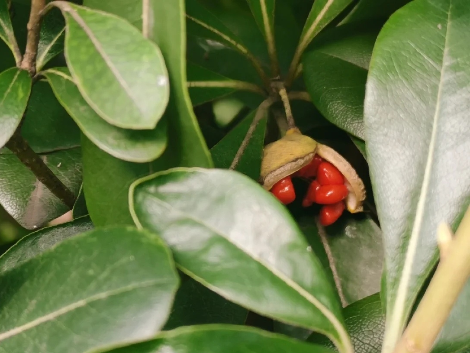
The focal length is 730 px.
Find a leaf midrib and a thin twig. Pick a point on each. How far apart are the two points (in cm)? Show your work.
Leaf midrib: pixel (49, 318), depth ≈ 9.5 cm
Thin twig: pixel (331, 263), depth ≈ 12.4 cm
Difference in the image plane ≈ 4.2 cm
Depth difference = 12.4 - 9.5 = 2.9 cm
Total distance = √(difference in the image plane² + depth difference²) = √(4.2² + 2.9²) = 5.1 cm
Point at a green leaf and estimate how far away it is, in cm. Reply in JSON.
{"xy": [239, 244], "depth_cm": 9.5}
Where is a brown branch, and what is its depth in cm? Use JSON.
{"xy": [40, 168], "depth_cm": 11.6}
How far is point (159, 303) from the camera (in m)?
0.09
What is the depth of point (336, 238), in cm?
12.7
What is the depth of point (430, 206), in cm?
10.0
